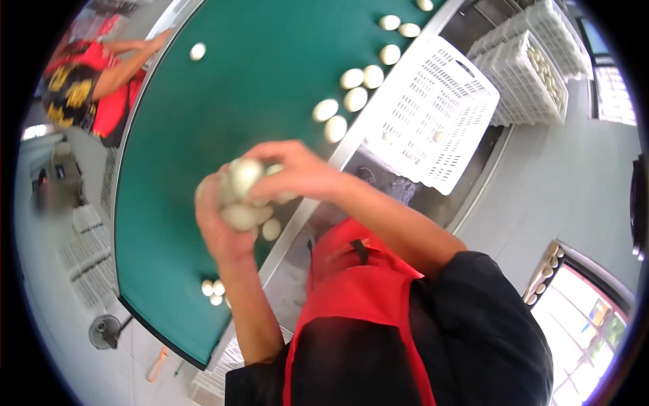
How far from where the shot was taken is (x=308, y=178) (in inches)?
10.76

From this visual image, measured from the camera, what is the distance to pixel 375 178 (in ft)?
4.351

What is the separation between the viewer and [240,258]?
28.4 cm

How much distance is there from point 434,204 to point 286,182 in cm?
134.9

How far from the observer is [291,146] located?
281 mm

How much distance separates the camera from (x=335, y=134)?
0.434m

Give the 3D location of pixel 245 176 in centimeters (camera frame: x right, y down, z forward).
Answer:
(-11.4, -4.0, 25.7)

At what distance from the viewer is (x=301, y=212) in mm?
504

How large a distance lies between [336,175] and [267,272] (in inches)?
15.77

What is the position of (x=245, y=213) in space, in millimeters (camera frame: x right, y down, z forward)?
(-129, 10, 295)

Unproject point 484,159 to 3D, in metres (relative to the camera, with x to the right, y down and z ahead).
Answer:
(1.190, -0.369, 1.259)

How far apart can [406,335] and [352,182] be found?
0.211 metres

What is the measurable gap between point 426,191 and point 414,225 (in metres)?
1.206

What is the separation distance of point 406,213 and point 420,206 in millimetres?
1218

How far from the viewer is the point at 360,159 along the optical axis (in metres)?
1.258

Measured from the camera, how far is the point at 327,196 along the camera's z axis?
0.284m

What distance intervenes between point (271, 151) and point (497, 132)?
1.746 m

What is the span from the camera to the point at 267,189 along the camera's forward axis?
10.54 inches
